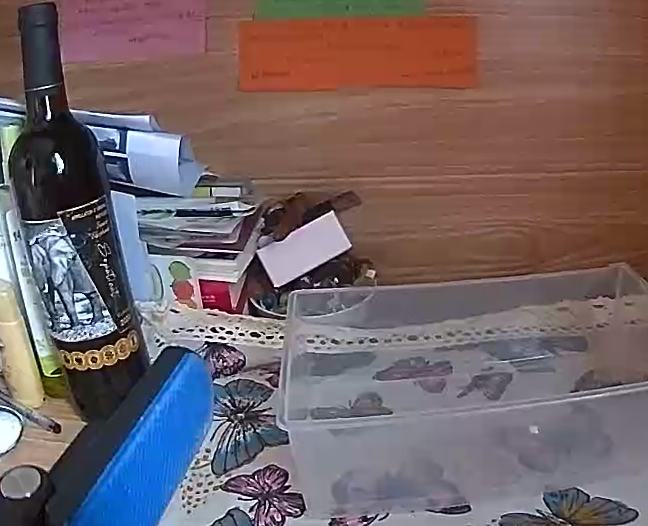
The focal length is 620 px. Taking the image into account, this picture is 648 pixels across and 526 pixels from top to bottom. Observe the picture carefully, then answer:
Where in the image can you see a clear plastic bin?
(477, 383)

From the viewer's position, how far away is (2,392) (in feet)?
1.492

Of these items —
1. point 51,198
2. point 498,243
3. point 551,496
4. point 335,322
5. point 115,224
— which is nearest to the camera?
point 551,496

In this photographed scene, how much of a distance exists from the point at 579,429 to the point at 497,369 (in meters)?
0.149

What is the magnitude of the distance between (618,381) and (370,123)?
11.68 inches

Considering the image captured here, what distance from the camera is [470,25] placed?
1.583 feet

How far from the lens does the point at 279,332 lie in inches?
18.83

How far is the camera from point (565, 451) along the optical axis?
309 millimetres

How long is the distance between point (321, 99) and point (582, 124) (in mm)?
236

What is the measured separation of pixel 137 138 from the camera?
418mm

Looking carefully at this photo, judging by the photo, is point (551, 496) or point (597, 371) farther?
point (597, 371)

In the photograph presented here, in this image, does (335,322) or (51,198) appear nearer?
(51,198)

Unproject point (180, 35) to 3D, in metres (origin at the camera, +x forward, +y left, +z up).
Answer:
(0.505, 0.133, 0.192)

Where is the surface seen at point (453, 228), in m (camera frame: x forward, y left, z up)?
(0.554, -0.118, 0.031)

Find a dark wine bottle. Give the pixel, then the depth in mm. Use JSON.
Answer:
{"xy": [67, 233], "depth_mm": 372}

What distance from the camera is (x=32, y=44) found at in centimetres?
34.5

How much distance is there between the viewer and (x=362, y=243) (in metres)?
0.564

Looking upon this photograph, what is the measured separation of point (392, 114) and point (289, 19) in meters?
0.122

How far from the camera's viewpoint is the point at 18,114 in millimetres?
400
